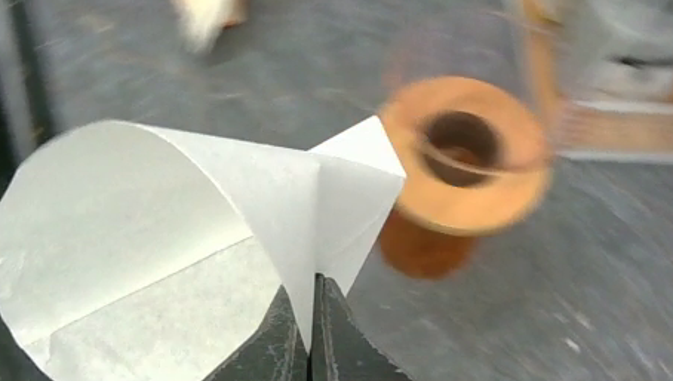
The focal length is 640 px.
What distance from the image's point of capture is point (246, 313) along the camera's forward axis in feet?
0.53

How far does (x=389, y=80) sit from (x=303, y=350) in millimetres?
557

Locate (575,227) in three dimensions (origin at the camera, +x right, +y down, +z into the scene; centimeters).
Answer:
(21.3, 3.4, 57.4)

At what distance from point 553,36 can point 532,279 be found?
24.9 centimetres

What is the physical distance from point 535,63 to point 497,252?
208mm

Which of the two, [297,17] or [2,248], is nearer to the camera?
[2,248]

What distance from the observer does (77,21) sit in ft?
2.14

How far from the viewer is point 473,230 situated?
0.41m

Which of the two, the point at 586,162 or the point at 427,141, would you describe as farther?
the point at 586,162

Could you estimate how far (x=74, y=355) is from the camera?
0.16 meters

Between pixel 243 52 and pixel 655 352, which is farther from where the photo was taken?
pixel 243 52

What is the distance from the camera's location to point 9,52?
2.062 feet

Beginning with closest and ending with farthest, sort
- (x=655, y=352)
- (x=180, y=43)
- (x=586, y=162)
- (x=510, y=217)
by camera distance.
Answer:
(x=510, y=217), (x=655, y=352), (x=586, y=162), (x=180, y=43)

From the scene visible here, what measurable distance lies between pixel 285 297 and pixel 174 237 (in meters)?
0.05

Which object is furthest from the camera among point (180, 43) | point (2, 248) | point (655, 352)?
point (180, 43)

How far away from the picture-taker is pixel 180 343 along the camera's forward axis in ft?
0.53

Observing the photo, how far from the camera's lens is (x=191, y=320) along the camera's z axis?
0.535 ft

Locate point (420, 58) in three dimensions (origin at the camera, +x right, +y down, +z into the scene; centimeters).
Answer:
(8.4, -13.2, 65.2)

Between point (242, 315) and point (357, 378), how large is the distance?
0.265 ft

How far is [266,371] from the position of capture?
8.9 centimetres

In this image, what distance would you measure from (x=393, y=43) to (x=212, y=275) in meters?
0.53

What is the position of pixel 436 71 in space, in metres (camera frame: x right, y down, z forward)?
(0.099, -0.118, 0.644)

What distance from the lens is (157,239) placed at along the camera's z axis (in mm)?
162
